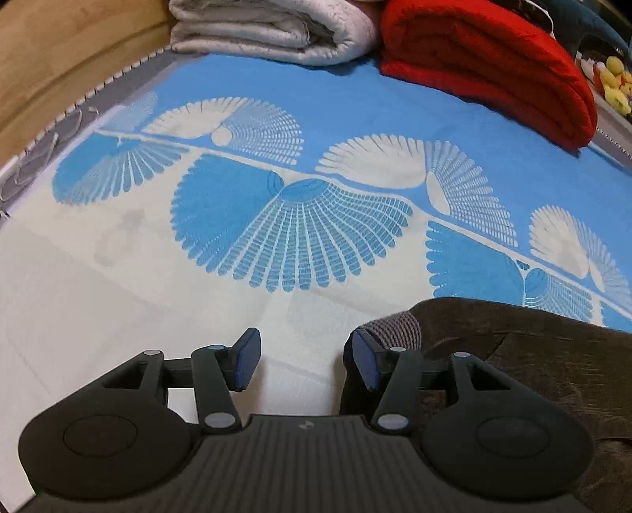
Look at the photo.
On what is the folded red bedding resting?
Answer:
On the blue and white patterned sheet
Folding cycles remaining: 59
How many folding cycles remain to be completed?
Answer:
There are 59 folding cycles remaining.
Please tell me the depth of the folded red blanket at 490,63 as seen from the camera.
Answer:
Approximately 433 mm.
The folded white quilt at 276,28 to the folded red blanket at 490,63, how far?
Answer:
I'd say 494 mm.
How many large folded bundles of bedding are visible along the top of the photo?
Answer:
There are two large folded bundles of bedding.
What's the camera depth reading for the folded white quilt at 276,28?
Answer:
Roughly 525 mm from the viewpoint.
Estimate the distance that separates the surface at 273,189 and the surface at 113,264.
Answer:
Estimated: 202 mm.
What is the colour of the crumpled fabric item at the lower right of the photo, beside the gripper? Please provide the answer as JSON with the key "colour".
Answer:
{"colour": "dark brown"}
